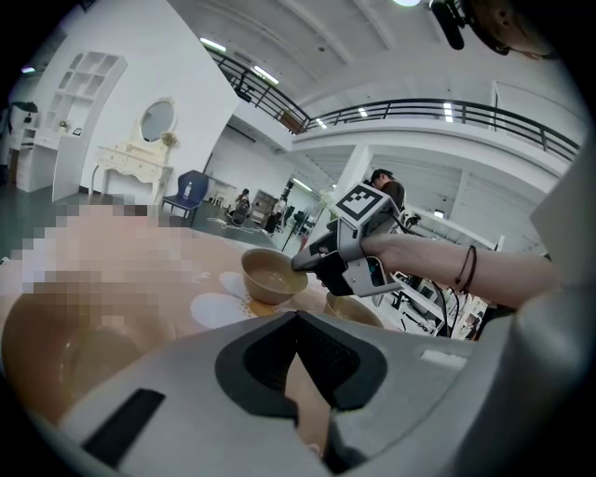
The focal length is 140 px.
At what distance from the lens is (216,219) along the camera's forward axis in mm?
2770

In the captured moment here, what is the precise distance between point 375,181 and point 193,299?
1.472 metres

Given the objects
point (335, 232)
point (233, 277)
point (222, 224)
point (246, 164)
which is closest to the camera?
point (335, 232)

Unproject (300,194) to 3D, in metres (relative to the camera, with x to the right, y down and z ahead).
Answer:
(0.151, -1.738, 5.152)

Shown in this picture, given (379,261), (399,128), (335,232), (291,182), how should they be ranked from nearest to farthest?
1. (379,261)
2. (335,232)
3. (399,128)
4. (291,182)

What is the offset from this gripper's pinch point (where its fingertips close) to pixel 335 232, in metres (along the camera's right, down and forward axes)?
(0.051, -0.065, 0.097)

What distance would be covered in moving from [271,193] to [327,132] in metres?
2.837

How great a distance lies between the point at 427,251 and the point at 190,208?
1.904 metres

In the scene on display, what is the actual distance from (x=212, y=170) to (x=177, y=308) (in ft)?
14.938

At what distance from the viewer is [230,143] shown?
3.416 m

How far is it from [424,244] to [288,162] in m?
5.232

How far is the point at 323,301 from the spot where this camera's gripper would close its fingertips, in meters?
0.227

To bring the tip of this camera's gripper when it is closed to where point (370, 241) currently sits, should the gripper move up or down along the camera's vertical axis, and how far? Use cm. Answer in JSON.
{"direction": "up", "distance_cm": 5.2}

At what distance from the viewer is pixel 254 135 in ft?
11.503

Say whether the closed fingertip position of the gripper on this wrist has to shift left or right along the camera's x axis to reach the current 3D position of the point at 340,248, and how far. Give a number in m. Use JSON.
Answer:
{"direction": "right", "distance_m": 0.048}

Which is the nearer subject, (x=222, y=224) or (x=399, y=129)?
(x=399, y=129)

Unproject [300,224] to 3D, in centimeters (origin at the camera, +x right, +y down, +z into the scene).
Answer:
(9.6, -37.0, 335.8)

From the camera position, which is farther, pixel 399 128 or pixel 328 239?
pixel 399 128

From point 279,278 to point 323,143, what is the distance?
3.173 m

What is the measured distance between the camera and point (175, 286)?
0.147 meters

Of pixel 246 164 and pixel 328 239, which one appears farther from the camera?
pixel 246 164

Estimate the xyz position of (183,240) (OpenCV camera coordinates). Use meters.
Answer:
(-0.235, 0.001, 0.251)

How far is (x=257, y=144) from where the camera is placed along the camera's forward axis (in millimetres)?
3833

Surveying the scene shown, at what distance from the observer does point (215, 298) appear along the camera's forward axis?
0.563ft

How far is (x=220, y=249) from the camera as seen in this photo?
307 millimetres

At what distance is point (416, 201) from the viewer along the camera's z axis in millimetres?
2868

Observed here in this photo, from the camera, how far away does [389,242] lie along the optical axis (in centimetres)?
16.0
